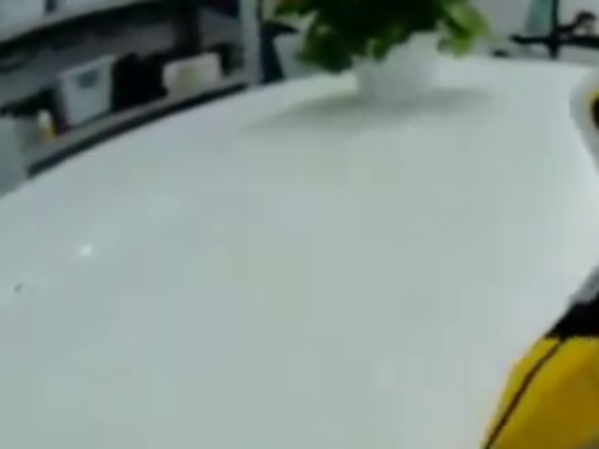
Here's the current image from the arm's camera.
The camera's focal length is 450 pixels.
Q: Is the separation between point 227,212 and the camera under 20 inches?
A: Yes
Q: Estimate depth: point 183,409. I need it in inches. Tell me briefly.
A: From the lens, point 183,409 is about 7.6 inches away.
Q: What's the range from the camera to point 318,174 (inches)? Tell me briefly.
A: Measured from the camera, point 318,174 is 17.7 inches away.
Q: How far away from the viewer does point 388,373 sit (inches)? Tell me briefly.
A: From the lens, point 388,373 is about 7.4 inches away.
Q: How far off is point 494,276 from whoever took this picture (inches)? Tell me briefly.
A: The picture puts point 494,276 at a depth of 9.4 inches.
